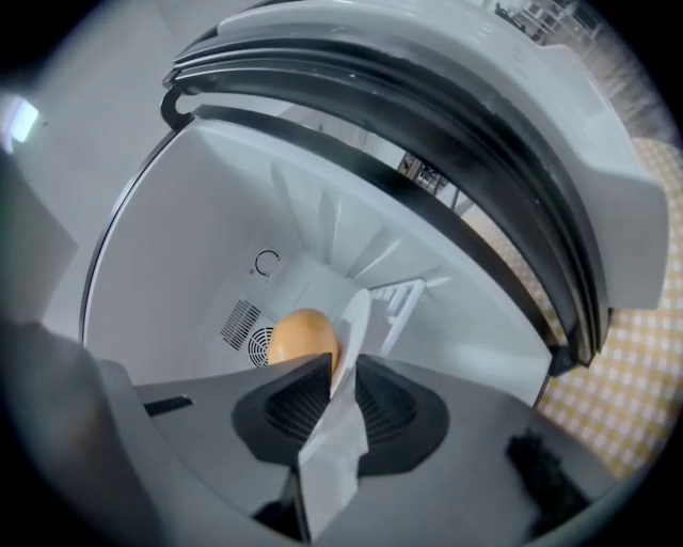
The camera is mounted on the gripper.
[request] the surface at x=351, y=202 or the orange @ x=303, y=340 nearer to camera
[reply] the surface at x=351, y=202
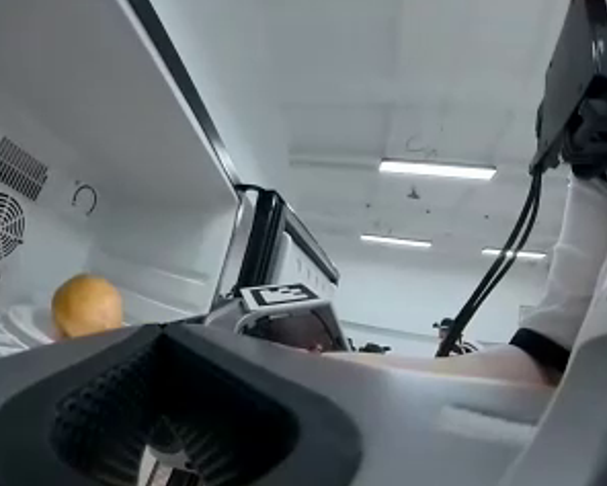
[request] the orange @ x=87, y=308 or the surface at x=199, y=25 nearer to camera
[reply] the orange @ x=87, y=308
